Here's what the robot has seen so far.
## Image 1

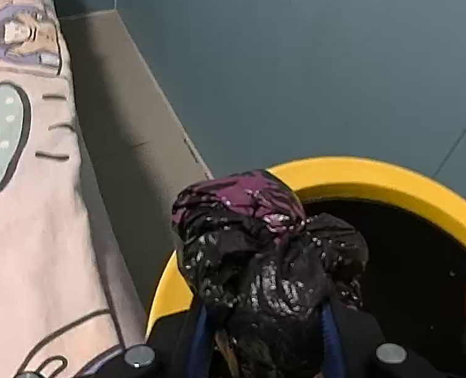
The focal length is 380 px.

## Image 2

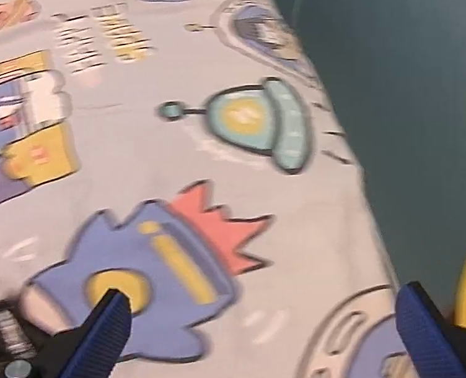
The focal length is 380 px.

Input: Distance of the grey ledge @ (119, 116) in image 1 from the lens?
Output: I'd say 42.1 in.
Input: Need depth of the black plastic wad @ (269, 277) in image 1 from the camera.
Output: Somewhere near 3.7 in.
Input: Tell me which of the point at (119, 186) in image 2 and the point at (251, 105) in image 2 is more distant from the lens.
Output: Farther: the point at (251, 105) in image 2
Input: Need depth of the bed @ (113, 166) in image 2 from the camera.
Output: 13.4 in or so.
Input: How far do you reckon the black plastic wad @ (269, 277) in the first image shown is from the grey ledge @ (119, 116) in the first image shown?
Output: Approximately 41.8 in.
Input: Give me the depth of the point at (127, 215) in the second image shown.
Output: Maybe 12.1 in.
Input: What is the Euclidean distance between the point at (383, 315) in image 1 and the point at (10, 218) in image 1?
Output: They're about 12.7 in apart.
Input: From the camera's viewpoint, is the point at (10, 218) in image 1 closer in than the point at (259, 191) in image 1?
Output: no
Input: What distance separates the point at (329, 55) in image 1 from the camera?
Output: 18.9 in from the camera.
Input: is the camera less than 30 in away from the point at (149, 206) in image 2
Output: yes
